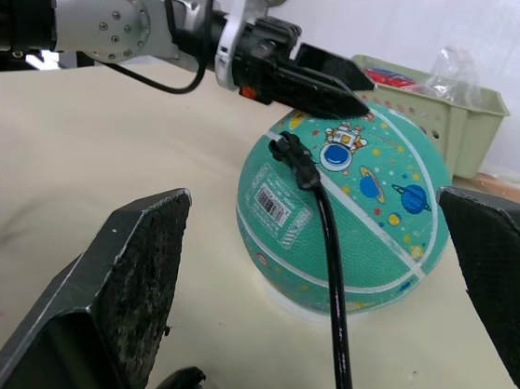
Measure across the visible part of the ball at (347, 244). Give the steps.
Real span ≈ 13.0 cm
Edge pixels: (336, 120), (354, 312)
Span in the image = √((354 − 336)² + (312 − 120)²) = 193 px
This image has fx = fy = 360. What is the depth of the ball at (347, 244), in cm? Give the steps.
Depth = focal length × real span ÷ span in the image = 360 × 13.0 ÷ 193 = 24.2 cm
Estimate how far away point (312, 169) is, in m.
0.21
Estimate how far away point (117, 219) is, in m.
0.07
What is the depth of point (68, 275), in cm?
6.0
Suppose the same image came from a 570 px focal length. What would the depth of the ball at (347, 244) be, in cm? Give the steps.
Depth = focal length × real span ÷ span in the image = 570 × 13.0 ÷ 193 = 38.4 cm
